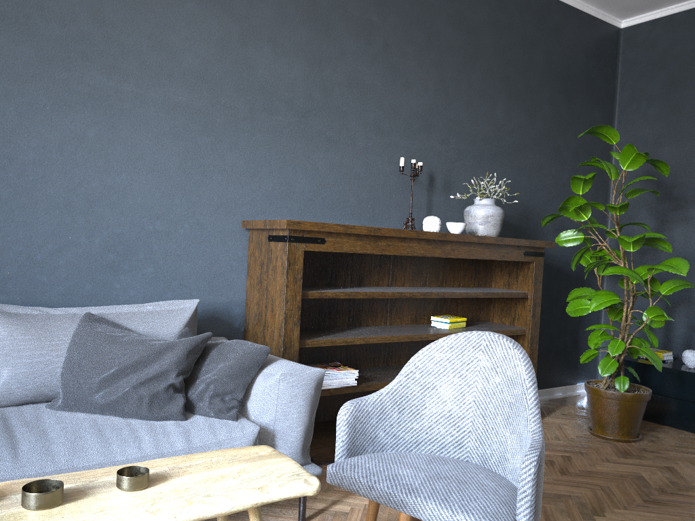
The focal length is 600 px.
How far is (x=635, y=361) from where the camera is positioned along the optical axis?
4140 mm

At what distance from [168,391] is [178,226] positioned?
0.98m

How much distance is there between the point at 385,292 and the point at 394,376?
52 cm

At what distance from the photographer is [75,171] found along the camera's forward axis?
2580mm

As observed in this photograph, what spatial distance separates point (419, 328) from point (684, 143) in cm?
259

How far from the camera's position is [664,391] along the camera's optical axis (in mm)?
3974

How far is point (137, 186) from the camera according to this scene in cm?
273

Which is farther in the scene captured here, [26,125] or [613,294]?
[613,294]

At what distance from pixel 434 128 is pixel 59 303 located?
2366mm

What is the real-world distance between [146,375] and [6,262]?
866 millimetres

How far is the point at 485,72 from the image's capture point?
398cm

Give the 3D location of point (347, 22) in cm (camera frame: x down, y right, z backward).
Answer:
(-137, 0, -334)

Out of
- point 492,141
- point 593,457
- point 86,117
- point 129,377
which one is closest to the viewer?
point 129,377

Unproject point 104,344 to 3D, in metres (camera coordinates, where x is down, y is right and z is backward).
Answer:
(0.27, -0.87, -2.16)

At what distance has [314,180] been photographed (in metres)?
3.27

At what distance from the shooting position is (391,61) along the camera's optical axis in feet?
11.6

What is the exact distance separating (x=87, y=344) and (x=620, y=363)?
116 inches

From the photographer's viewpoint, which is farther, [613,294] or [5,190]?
[613,294]

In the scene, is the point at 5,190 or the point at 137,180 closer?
the point at 5,190

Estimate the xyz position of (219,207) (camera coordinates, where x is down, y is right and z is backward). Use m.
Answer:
(-0.31, -0.63, -2.97)

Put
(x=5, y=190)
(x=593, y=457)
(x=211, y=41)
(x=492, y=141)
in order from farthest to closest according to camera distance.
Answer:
(x=492, y=141) > (x=593, y=457) > (x=211, y=41) > (x=5, y=190)

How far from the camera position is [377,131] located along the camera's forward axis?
350 cm

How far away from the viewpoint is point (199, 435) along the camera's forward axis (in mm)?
2054
